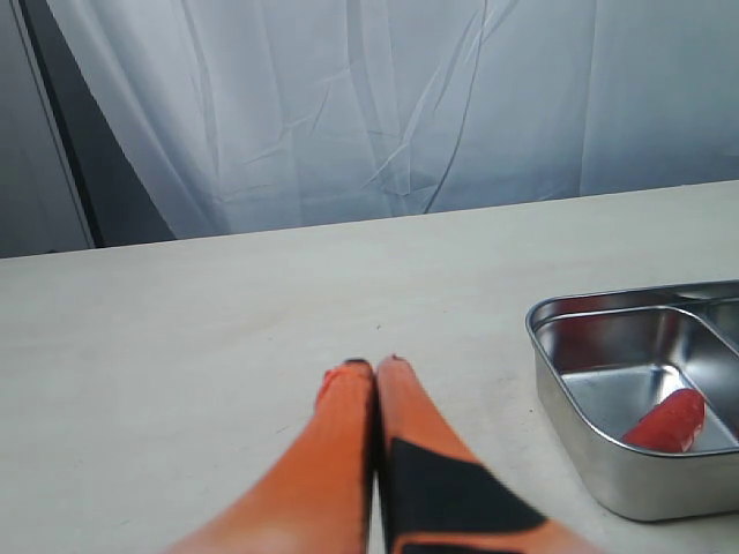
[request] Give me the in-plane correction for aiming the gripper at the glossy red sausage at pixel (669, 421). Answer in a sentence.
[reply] Lining the jaws up with the glossy red sausage at pixel (669, 421) requires a translation of 7.1 inches to the right and 5.8 inches down.
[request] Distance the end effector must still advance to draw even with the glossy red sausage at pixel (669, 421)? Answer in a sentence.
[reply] Moving straight along its axis, the tool tip reaches the level of the glossy red sausage at pixel (669, 421) after 7.4 inches.
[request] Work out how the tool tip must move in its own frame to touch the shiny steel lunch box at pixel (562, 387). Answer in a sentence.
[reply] In the end effector's own frame, reaching the shiny steel lunch box at pixel (562, 387) takes a move of 4.5 inches to the right, 4.8 inches down and 7.4 inches forward.
